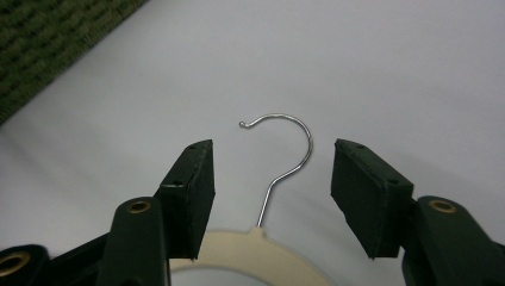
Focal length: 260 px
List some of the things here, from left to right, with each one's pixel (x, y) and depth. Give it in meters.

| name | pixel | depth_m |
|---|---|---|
| green woven mat | [38, 38] | 0.227 |
| beige clothes hanger | [253, 254] | 0.136 |

